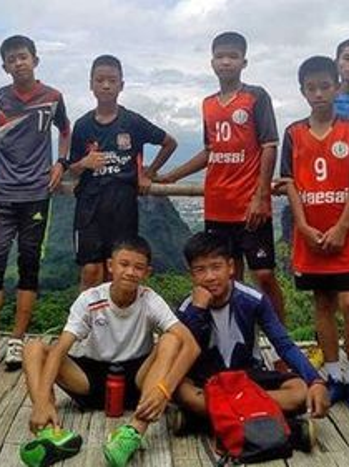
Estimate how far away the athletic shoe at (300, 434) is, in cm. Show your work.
Opposite edges: (304, 416), (304, 452)
Real span across the line of sight ≈ 17.0 cm
Apparent span = 452 - 416 = 36 px
Focal length ≈ 790 px
Distance from the camera = focal length · real span / apparent span = 790 · 17.0 / 36 = 373.1 cm
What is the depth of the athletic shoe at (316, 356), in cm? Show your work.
Opposite edges: (309, 346), (322, 366)
Real span across the line of sight ≈ 15.9 cm
Apparent span = √((322 - 309)² + (366 - 346)²) = 24 px
Distance from the camera = focal length · real span / apparent span = 790 · 15.9 / 24 = 523.4 cm
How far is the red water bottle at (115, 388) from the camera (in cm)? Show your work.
Opposite edges: (116, 365), (114, 417)
Real span across the line of sight ≈ 27.5 cm
Apparent span = √((116 - 114)² + (417 - 365)²) = 52 px
Distance from the camera = focal length · real span / apparent span = 790 · 27.5 / 52 = 417.8 cm
